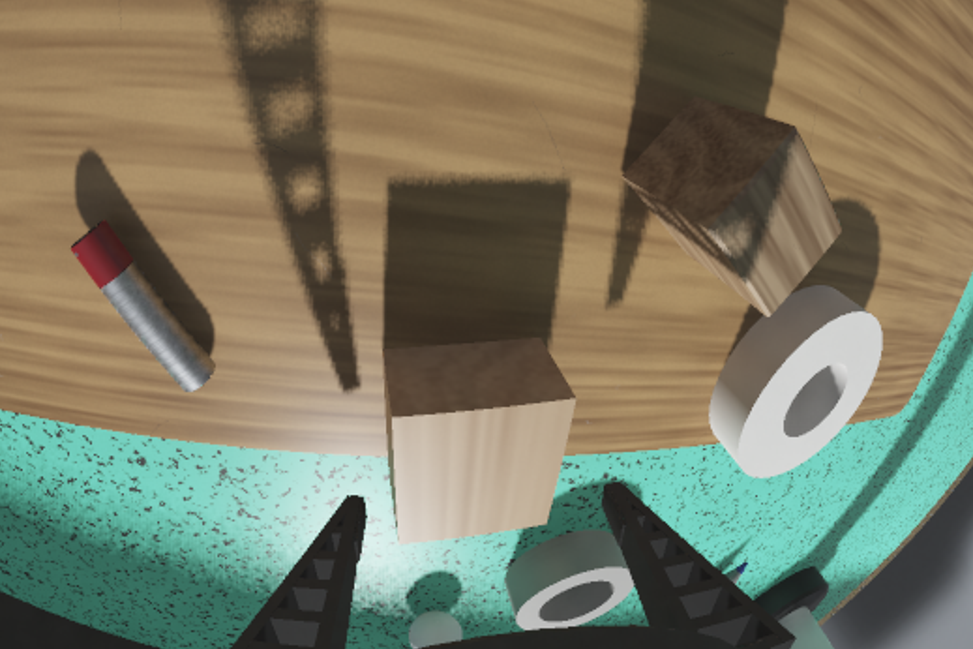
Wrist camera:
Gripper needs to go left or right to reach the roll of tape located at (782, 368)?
The roll of tape located at (782, 368)? right.
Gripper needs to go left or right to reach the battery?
The battery? left.
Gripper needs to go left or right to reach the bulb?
The bulb? left.
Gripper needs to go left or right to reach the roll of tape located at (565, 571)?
The roll of tape located at (565, 571)? right.
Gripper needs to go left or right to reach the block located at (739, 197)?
The block located at (739, 197)? right.
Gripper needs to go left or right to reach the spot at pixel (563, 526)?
The spot at pixel (563, 526)? right.
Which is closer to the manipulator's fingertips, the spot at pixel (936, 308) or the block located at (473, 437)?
I'd say the block located at (473, 437).
